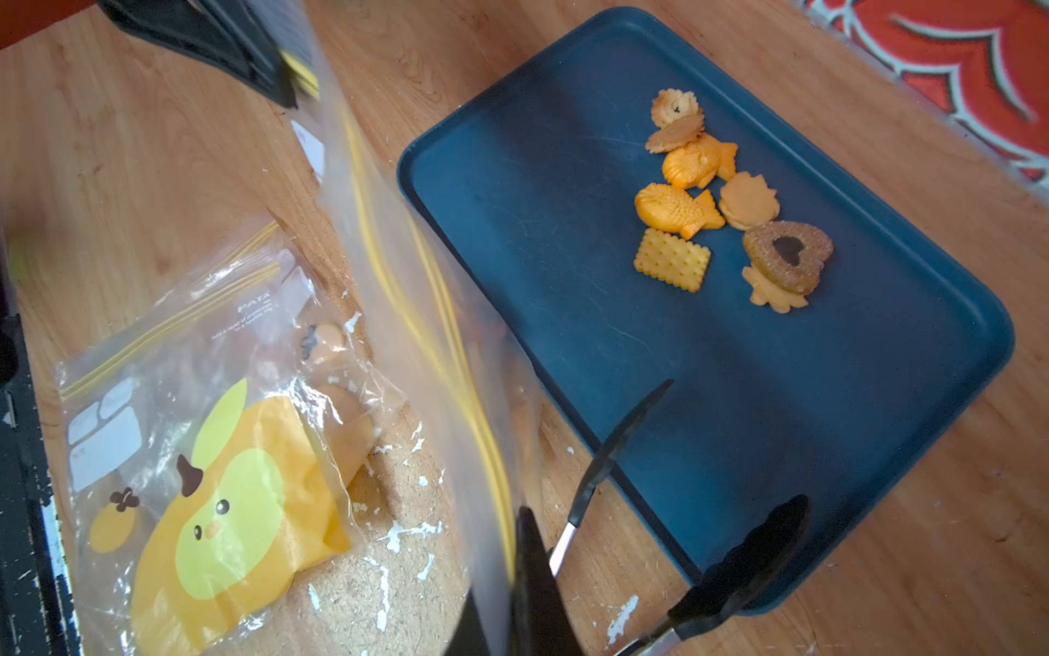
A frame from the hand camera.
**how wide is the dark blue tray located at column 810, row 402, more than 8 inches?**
Yes

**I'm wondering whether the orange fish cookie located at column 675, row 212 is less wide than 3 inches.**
Yes

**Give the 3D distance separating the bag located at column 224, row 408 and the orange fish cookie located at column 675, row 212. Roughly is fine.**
About 13 inches

